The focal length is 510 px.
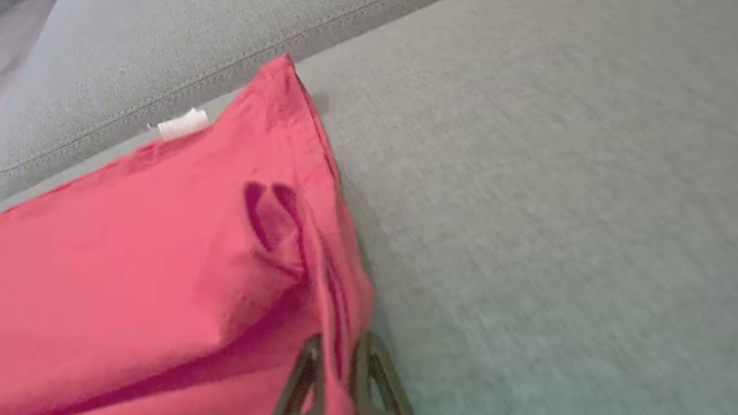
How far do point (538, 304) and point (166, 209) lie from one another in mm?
163

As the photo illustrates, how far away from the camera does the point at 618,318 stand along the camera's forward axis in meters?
0.134

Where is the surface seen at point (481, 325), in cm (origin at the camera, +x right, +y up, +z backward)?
(3.2, -3.3, -14.1)

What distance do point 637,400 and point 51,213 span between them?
0.916 ft

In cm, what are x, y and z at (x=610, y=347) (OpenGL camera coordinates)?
(6.2, -3.6, -12.8)

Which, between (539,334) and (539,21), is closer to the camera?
(539,334)

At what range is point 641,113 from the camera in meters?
0.195

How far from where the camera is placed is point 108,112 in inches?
18.37

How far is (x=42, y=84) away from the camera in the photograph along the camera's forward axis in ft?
1.706

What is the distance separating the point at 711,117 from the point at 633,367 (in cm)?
10.6

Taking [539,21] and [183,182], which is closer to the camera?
[183,182]

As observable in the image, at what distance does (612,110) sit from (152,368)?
0.606 ft

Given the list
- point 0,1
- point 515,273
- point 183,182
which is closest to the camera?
point 515,273

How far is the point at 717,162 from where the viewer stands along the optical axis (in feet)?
0.550

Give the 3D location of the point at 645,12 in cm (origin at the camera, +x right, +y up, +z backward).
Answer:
(12.4, 8.6, -25.3)

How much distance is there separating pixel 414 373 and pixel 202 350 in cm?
6.3

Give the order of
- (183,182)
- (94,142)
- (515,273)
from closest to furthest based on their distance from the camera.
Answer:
(515,273) → (183,182) → (94,142)

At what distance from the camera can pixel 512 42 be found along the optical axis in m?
0.263

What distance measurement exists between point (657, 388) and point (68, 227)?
0.255m

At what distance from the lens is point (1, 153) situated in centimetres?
47.6

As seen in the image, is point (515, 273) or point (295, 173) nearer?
point (515, 273)

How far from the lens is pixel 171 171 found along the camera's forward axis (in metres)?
0.253

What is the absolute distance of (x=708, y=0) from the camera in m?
0.248
